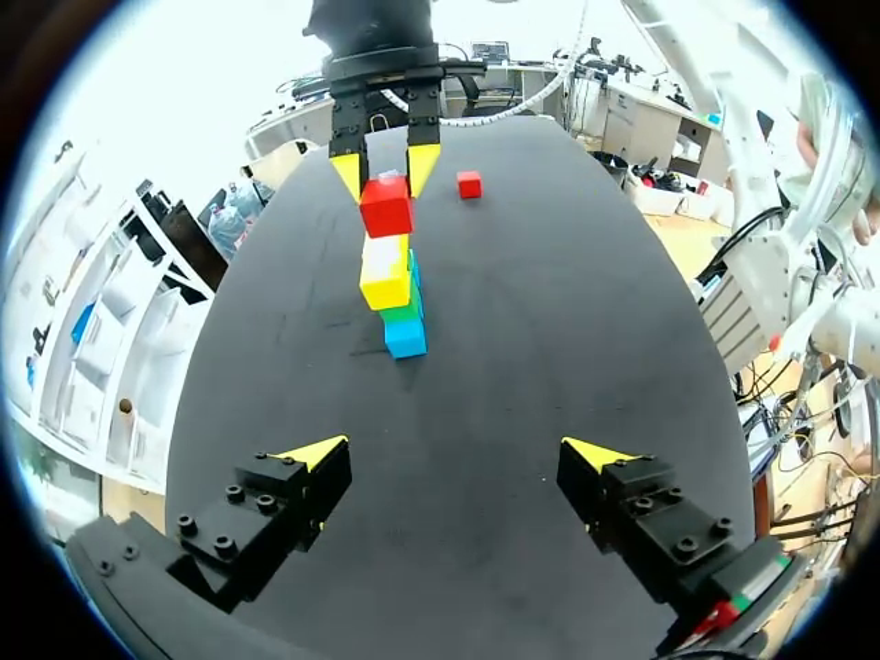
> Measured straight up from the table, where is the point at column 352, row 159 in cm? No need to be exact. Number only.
16
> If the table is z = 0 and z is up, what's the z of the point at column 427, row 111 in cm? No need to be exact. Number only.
18
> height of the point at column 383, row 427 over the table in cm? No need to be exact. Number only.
0
